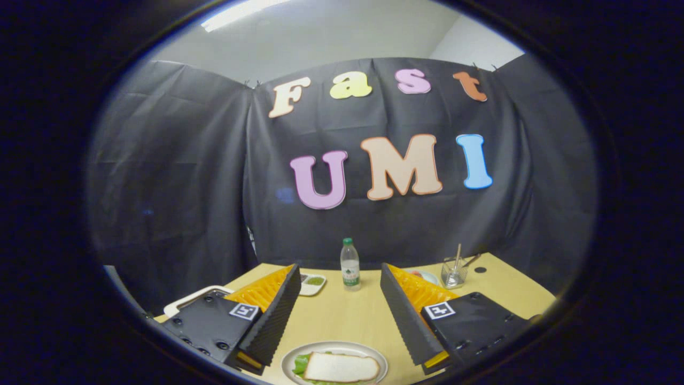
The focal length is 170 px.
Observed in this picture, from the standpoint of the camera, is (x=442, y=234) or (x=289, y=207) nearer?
(x=442, y=234)

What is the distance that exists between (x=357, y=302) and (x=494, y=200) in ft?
2.697

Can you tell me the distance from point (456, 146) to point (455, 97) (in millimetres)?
372

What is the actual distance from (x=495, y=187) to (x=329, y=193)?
872 millimetres

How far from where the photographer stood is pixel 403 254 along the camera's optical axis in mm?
806

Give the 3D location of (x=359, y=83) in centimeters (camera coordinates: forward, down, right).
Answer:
(80.9, -77.6, 7.5)

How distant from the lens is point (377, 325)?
349mm

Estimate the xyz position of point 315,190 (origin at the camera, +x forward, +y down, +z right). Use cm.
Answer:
(87.8, -5.1, -15.7)

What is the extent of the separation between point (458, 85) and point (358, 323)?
1.385m

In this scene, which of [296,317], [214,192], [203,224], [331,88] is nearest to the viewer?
[296,317]

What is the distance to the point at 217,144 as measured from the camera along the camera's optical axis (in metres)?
0.774

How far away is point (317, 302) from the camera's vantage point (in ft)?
1.581

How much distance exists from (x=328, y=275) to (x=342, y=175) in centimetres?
54.4

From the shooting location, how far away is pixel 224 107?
0.781 meters

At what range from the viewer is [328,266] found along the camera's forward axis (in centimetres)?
87.1

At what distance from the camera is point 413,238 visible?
0.794 meters

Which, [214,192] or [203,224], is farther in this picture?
[214,192]

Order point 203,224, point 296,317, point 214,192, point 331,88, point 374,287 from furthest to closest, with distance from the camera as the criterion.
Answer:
point 331,88 > point 214,192 > point 203,224 > point 374,287 > point 296,317

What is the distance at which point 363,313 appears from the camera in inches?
16.42

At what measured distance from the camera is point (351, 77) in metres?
0.817

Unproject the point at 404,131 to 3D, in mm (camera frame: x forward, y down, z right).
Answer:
(771, -382, 284)

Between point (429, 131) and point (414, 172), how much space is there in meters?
0.265

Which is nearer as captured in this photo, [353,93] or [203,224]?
[203,224]
